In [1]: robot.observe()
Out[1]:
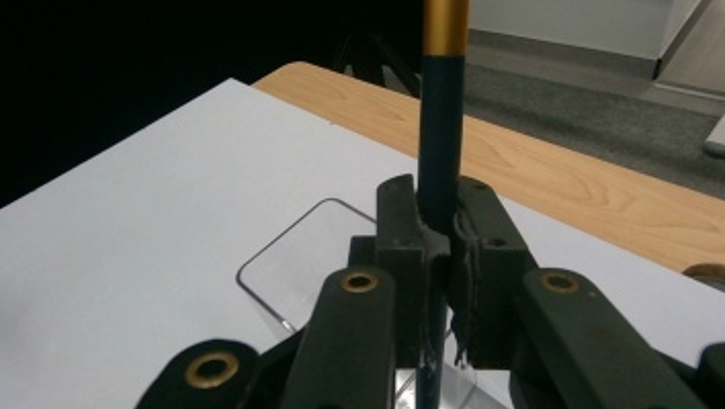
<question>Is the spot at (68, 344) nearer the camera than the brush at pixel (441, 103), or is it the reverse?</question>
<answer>The brush at pixel (441, 103).</answer>
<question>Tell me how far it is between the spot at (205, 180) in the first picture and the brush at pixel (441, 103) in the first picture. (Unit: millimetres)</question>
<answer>385 mm.</answer>
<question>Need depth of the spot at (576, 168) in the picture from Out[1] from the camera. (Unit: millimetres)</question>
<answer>371 mm.</answer>
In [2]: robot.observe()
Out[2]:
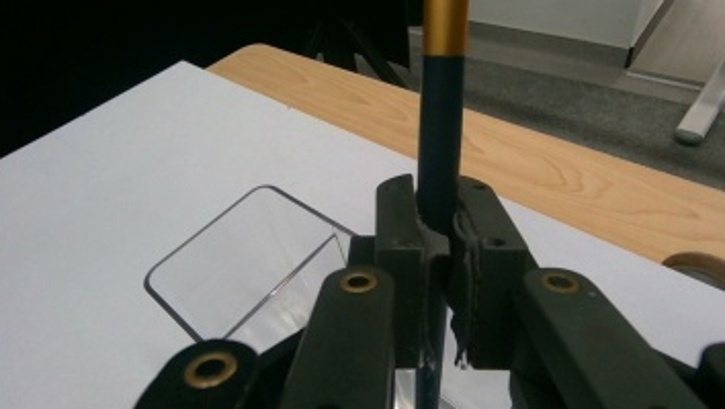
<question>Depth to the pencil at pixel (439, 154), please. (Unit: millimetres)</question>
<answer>86 mm.</answer>
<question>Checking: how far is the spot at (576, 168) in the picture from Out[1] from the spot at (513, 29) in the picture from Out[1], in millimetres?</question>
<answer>1623 mm.</answer>
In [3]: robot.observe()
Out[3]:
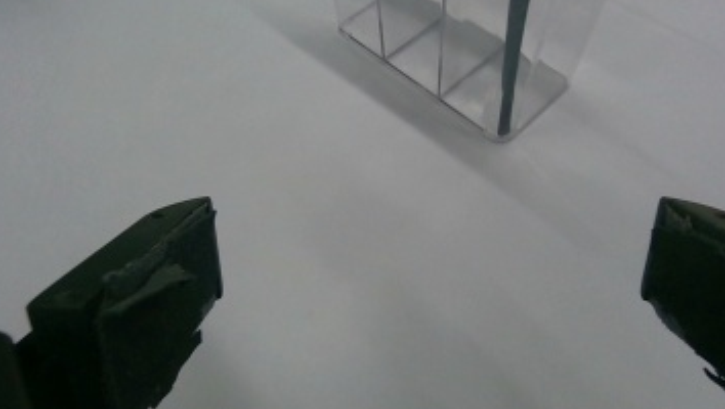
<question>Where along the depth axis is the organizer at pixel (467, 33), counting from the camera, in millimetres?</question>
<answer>176 mm.</answer>
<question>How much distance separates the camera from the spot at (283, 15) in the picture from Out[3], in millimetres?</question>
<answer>278 mm.</answer>
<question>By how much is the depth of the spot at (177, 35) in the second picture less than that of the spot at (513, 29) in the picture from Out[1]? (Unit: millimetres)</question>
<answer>785 mm.</answer>
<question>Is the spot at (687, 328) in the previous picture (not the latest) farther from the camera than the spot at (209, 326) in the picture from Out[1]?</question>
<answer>No.</answer>
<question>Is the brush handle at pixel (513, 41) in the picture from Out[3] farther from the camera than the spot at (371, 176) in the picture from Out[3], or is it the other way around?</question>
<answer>The spot at (371, 176) in the picture from Out[3].</answer>
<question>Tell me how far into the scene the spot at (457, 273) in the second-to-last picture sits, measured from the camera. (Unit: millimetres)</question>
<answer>82 mm.</answer>
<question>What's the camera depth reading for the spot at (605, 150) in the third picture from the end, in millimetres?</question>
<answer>1314 mm.</answer>
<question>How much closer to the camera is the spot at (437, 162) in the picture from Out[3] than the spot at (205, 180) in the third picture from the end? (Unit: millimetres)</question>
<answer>217 mm.</answer>
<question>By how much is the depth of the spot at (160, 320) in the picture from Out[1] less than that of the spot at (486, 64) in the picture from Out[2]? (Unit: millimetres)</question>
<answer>1360 mm.</answer>
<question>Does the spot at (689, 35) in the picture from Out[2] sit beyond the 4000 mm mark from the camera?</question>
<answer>No.</answer>
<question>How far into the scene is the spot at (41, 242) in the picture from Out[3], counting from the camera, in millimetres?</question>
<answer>215 mm.</answer>
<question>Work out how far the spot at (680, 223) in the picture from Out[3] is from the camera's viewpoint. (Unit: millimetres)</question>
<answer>74 mm.</answer>
